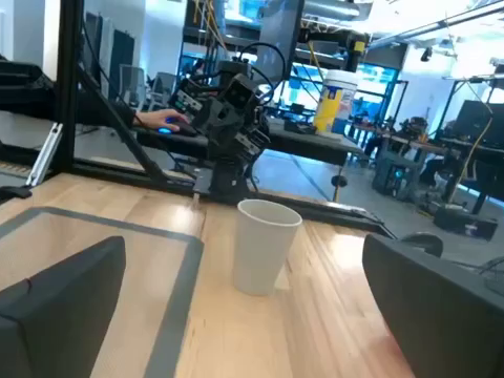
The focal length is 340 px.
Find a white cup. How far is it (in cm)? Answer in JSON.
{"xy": [267, 225], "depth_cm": 39.6}
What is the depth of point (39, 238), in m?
0.476
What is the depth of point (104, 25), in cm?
472.2
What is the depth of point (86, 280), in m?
0.081
